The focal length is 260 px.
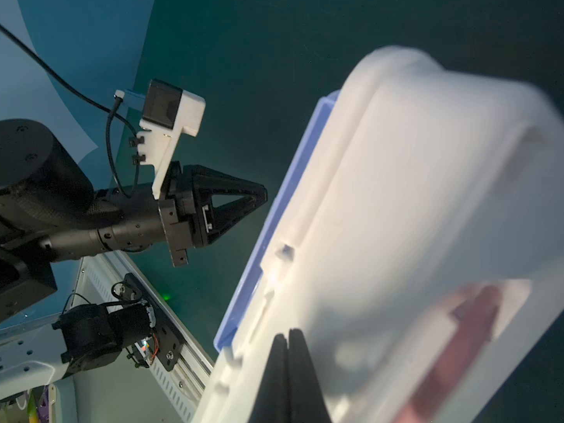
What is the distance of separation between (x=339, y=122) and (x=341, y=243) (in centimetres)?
4.2

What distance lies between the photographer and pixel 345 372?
104 mm

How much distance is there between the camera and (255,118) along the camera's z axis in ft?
1.24

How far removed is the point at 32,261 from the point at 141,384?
44.8cm

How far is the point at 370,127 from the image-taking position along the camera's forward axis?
85mm

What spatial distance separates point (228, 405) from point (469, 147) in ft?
0.46

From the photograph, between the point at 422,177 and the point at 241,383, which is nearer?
the point at 422,177

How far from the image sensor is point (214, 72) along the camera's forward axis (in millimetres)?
418

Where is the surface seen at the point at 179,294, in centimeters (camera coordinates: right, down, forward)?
(-18.4, 14.0, 47.4)

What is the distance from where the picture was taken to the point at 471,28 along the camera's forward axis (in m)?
0.24

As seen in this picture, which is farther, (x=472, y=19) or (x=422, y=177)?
(x=472, y=19)

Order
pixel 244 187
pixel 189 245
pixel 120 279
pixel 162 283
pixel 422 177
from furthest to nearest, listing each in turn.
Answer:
1. pixel 120 279
2. pixel 162 283
3. pixel 244 187
4. pixel 189 245
5. pixel 422 177

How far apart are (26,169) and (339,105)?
201 millimetres

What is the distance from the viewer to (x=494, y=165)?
0.07 metres

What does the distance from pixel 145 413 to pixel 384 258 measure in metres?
0.65

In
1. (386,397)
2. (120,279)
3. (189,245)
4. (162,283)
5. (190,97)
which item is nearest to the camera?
(386,397)

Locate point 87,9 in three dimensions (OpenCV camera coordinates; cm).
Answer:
(-34.9, -33.9, 45.4)

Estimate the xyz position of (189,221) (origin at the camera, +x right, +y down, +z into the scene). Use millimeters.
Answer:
(-80, 8, 227)

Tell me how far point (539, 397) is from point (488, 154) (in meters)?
0.28

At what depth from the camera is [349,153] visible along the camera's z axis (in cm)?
9.3

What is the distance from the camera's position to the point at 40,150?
0.17 meters

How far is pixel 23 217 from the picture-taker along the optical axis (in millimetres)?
184

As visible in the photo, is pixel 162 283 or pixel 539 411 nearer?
pixel 539 411
